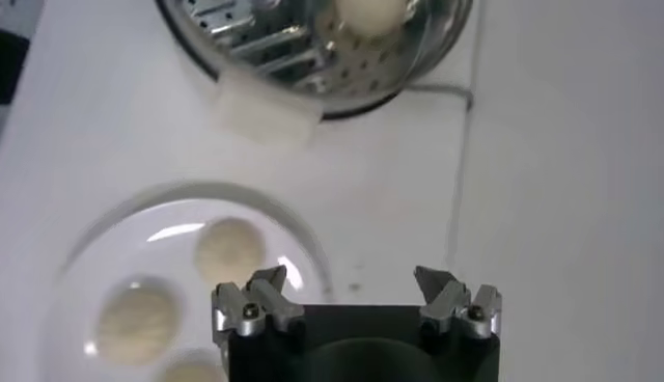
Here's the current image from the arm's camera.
Prompt: What's the range from the camera to the point at 357,287? Tell me briefly.
Response: 0.471 metres.

Prompt: Need the closer of the point at 558,321 and the point at 628,85 to the camera. Tell me briefly.
Response: The point at 558,321 is closest.

Prompt: Calculate the distance from the point at 628,85 to the point at 121,270. Tell me briefly.
Response: Approximately 0.884 metres.

Prompt: So which is further, the point at 466,71 or the point at 121,270? Tell me briefly.
Response: The point at 466,71.

Prompt: What's the distance to the point at 113,117 from the camera position? Tell me briefly.
Response: Looks like 0.401 metres.

